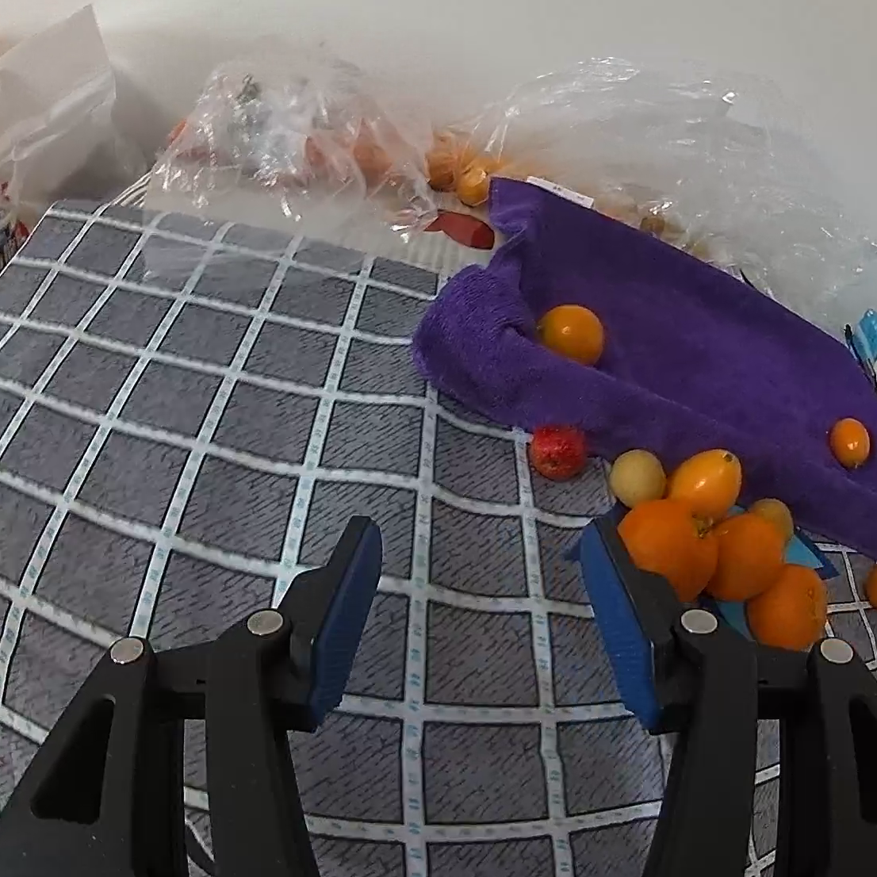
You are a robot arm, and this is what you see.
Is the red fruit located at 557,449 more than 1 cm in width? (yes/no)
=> Yes.
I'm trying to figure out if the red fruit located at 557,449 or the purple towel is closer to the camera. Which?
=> The red fruit.
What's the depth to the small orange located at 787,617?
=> Roughly 15.5 cm.
